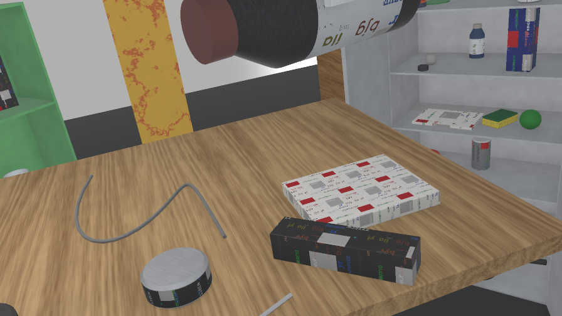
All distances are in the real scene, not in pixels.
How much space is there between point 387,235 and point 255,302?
17.9 centimetres

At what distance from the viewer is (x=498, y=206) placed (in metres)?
0.68

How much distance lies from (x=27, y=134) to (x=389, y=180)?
1488 millimetres

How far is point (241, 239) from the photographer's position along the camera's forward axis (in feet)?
2.28

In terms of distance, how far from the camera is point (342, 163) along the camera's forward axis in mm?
879

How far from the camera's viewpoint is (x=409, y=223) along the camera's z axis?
0.67 meters

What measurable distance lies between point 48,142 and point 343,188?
135.4cm

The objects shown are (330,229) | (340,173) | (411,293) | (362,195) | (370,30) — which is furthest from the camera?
(340,173)

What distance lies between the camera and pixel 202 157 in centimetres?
99.4

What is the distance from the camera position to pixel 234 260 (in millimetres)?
650

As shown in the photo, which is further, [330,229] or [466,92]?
[466,92]

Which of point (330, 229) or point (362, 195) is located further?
point (362, 195)

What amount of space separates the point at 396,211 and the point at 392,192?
3.7cm

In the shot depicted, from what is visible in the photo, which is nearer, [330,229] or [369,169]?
[330,229]

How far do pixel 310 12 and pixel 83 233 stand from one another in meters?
0.66

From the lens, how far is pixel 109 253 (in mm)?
708

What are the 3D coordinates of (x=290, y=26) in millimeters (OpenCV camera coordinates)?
(4, -59, 214)

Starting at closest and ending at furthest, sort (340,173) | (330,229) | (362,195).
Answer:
(330,229) < (362,195) < (340,173)

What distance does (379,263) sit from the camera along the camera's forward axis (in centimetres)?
56.2

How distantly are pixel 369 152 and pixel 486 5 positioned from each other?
2.858 feet

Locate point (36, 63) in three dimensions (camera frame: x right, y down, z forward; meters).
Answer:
(-0.787, -0.304, 1.541)

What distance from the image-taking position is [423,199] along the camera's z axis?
692mm

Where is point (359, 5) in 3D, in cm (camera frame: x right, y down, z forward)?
(3.8, -7.4, 23.2)
